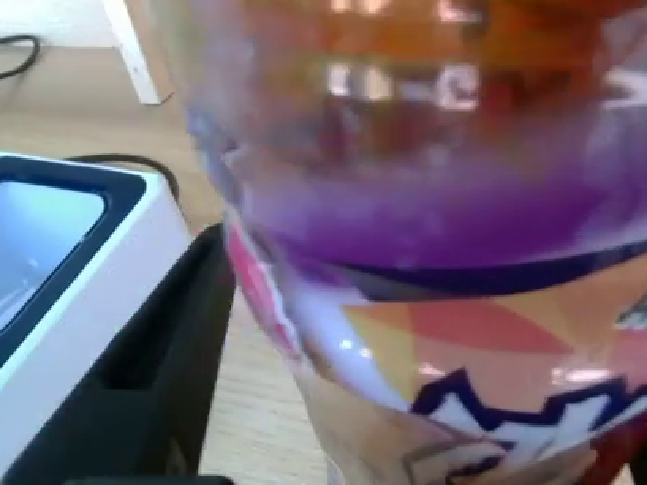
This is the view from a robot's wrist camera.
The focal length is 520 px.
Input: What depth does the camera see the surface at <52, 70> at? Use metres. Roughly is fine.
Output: 0.48
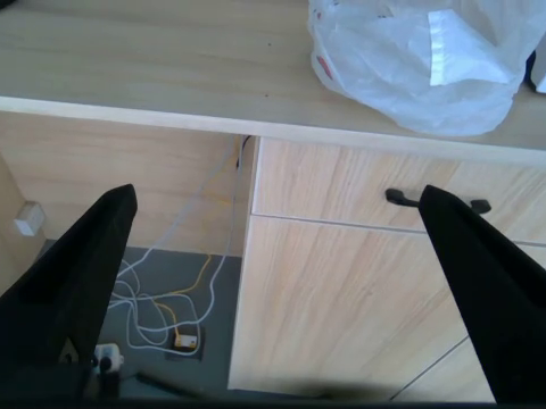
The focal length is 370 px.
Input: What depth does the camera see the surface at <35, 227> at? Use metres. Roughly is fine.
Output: 1.14
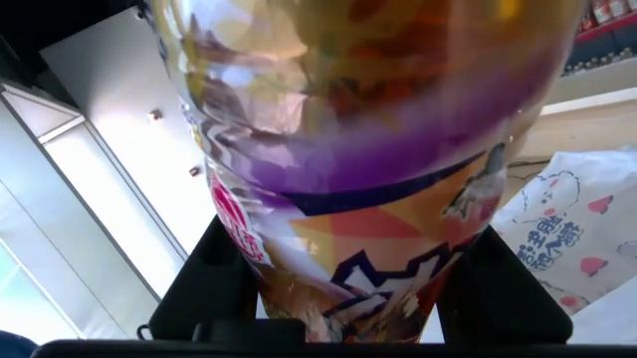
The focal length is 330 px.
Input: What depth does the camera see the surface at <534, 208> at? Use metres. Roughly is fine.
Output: 0.46
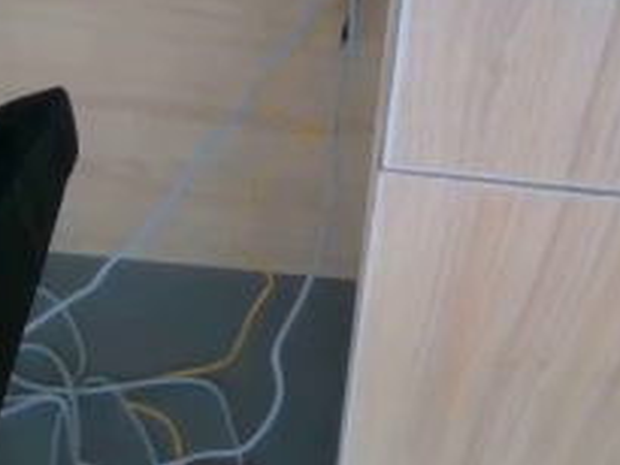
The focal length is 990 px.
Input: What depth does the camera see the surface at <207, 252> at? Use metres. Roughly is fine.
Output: 1.30
